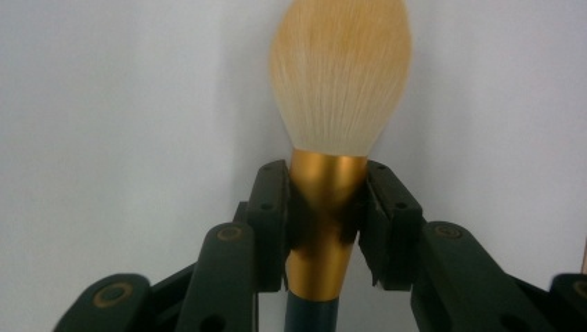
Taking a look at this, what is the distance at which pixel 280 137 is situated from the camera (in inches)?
4.35

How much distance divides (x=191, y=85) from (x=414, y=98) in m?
0.084

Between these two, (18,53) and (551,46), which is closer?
(18,53)

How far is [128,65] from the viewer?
10.2 cm

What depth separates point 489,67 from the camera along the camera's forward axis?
121mm

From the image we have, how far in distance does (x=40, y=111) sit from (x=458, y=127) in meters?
0.152

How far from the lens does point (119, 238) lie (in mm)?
104

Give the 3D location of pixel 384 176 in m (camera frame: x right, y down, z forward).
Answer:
(0.024, 0.003, 0.081)

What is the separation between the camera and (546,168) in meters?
0.125

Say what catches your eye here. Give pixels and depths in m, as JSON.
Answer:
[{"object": "fluffy brush", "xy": [338, 83], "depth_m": 0.068}]

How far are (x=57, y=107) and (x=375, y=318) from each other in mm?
139

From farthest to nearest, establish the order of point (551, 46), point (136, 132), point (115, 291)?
point (551, 46) > point (136, 132) > point (115, 291)

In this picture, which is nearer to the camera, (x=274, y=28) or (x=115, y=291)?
(x=115, y=291)

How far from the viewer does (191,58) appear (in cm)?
10.5

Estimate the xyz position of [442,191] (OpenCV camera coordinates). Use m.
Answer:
(0.059, 0.010, 0.120)

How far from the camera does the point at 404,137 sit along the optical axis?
0.117 m

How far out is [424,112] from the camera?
0.118m

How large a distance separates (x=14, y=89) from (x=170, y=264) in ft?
0.254
